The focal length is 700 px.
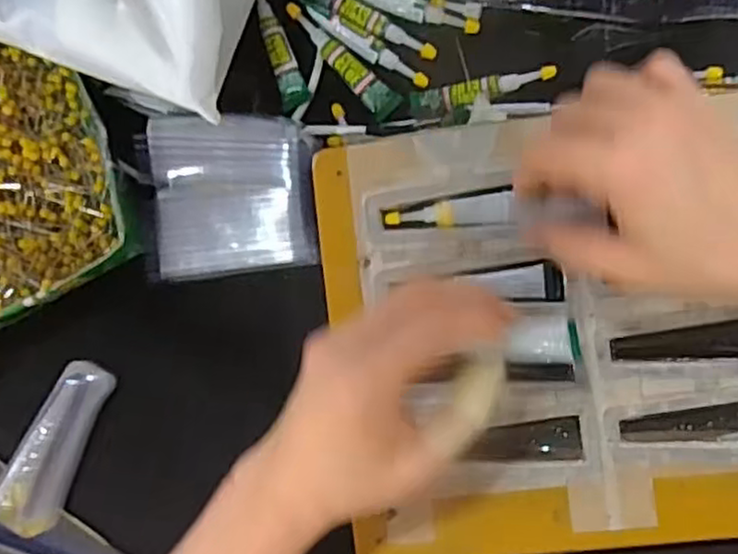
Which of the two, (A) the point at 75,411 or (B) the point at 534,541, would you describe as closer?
(B) the point at 534,541

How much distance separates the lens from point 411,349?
0.886ft

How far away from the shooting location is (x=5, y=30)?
38.3 cm

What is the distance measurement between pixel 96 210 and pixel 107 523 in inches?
7.67

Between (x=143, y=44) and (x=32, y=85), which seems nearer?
(x=143, y=44)

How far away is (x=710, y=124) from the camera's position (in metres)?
0.270

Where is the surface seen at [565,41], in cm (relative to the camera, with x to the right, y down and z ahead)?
(11.7, -13.8, 39.9)

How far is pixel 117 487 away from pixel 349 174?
249 millimetres

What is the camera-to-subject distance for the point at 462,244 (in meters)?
0.369

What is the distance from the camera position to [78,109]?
1.468 feet

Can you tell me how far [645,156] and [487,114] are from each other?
0.436 feet

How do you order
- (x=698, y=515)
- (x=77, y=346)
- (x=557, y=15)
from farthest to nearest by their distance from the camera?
(x=77, y=346)
(x=557, y=15)
(x=698, y=515)

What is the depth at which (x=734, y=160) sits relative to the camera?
256 mm

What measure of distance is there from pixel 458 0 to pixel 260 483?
28.9cm

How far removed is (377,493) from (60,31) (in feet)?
0.908

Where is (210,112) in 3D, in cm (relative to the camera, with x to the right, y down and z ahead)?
(-8.2, -8.7, 38.1)

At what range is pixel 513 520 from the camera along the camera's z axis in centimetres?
36.1

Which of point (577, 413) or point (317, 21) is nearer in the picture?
point (577, 413)

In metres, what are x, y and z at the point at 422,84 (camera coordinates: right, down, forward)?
(0.033, -0.114, 0.413)

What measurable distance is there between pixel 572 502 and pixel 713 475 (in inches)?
2.91

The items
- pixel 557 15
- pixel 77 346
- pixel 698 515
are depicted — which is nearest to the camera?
pixel 698 515

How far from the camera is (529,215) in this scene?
31.1 cm

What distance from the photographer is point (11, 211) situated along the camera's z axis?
0.437 m
